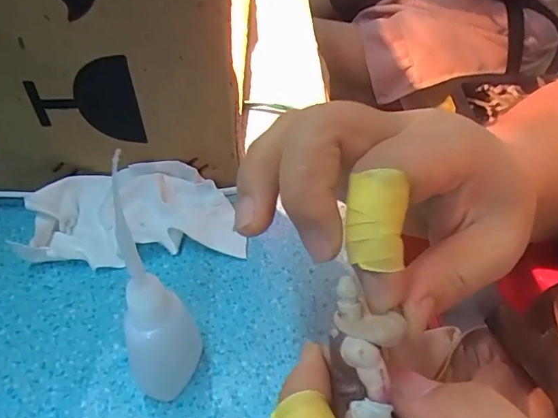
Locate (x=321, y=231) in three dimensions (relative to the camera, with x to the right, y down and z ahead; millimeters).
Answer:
(13, 7, 140)

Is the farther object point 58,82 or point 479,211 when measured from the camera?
point 58,82

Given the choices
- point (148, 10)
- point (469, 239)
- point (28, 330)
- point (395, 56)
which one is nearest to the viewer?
point (469, 239)

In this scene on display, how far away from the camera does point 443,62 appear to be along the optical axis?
2.359 ft

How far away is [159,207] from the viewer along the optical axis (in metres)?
0.29

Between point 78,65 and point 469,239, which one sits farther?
point 78,65

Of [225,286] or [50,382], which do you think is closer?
[50,382]

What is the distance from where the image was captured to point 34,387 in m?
0.22

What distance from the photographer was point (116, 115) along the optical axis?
0.27 meters

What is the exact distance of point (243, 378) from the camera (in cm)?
22.1

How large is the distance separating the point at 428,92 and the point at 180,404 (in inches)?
25.97

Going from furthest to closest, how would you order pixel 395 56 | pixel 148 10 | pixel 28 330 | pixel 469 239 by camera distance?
pixel 395 56 → pixel 28 330 → pixel 148 10 → pixel 469 239

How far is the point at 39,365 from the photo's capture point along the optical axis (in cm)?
22.8

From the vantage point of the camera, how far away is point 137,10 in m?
0.22

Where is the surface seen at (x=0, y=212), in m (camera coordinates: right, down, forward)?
(-0.181, 0.002, 0.308)

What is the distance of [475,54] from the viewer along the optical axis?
0.72 m

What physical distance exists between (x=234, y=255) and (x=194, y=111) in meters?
0.09

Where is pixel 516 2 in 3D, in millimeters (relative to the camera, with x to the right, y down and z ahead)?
(373, -325, 735)

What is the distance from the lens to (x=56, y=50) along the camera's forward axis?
24.0cm

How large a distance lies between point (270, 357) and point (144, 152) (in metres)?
0.14

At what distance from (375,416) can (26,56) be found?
23.7cm

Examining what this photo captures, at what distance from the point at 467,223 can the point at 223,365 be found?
13.1 cm

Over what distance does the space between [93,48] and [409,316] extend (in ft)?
0.66
